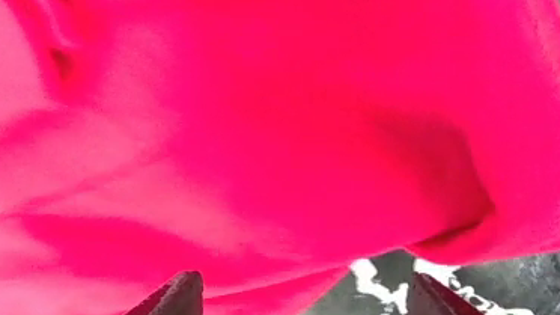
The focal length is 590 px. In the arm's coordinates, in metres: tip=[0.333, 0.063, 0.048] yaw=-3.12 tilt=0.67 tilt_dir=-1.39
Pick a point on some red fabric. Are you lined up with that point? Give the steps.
Red fabric: pixel (119, 65)
Going straight down, the gripper lands at: (314, 257)
Offset right in the picture ~ -0.055 m
Offset up in the picture ~ 0.056 m
Picture right, in the arm's axes = (cos(yaw), sin(yaw)) = (cos(-3.12), sin(-3.12)) = (-1.000, -0.022)
Picture up, in the arm's axes = (-sin(yaw), cos(yaw)) = (0.022, -1.000)
Move = offset right * picture right + offset up * picture up = -0.055 * (-1.000, -0.022) + 0.056 * (0.022, -1.000) = (0.056, -0.055) m
Target = tip + move = (0.333, 0.063) + (0.056, -0.055) = (0.389, 0.008) m
Length of the move = sqrt(0.056**2 + (-0.055)**2) = 0.078 m
Lined up (within 0.02 m)? 0.078 >= 0.02, so no
